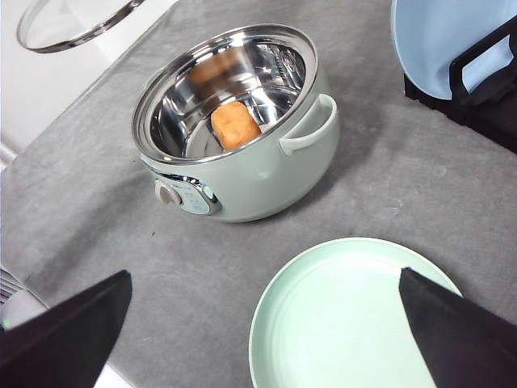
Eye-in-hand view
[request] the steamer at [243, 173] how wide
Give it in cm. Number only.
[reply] 22.0
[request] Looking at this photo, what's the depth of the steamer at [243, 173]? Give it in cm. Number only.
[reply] 37.7
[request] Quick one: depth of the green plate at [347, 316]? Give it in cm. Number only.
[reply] 35.8
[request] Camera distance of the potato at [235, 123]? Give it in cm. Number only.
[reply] 44.4
